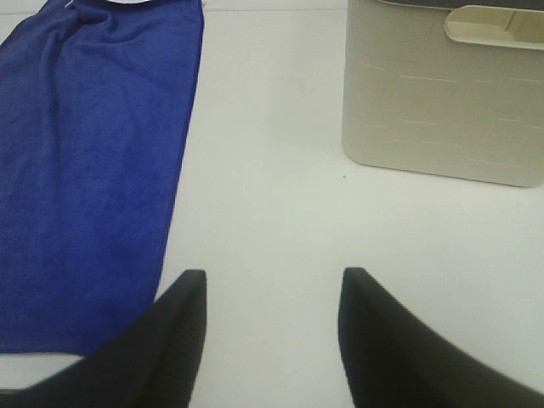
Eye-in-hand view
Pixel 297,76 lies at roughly 56.5 cm from the camera.
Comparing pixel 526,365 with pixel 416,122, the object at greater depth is pixel 416,122.
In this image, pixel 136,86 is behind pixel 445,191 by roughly 11.6 cm.
